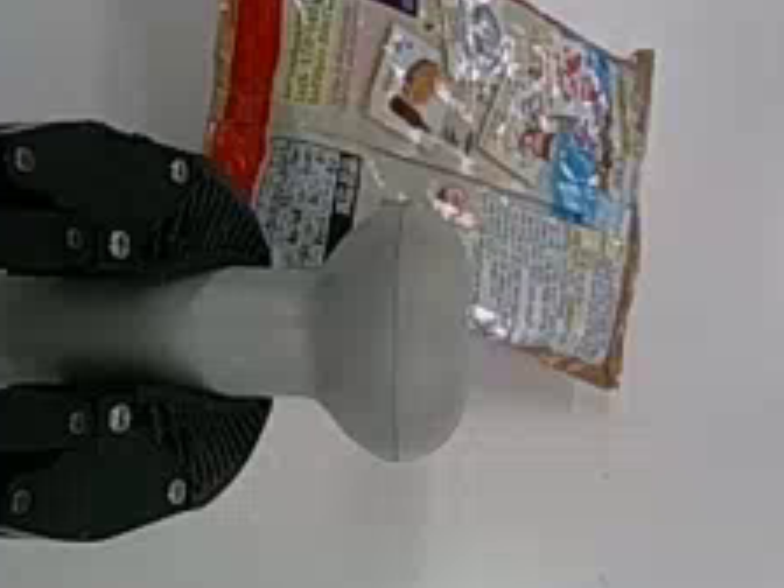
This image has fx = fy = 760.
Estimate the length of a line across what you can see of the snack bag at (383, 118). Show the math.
Physical span: about 19.8 cm
Edge pixels: (218, 55), (640, 217)
Span in pixels = sqrt((640 - 218)^2 + (217 - 55)^2) = 452 px
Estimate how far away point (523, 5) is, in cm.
32.9
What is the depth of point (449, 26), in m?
0.301
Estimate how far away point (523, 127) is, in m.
0.323
